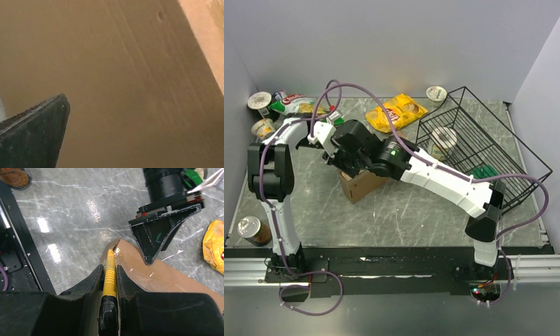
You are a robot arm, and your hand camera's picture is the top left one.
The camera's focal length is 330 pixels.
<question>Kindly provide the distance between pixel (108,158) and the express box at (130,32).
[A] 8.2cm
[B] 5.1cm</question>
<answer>A</answer>
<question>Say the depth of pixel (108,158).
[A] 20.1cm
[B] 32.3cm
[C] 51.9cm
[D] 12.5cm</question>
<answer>A</answer>
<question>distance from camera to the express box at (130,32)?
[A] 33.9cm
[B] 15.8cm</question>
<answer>B</answer>
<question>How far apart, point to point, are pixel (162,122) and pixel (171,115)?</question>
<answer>0.8cm.</answer>
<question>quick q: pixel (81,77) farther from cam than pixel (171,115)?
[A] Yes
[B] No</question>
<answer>A</answer>
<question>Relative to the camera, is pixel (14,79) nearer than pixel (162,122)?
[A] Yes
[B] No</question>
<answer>B</answer>
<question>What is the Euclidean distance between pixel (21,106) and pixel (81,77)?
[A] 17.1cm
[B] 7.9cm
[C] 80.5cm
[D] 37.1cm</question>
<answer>B</answer>
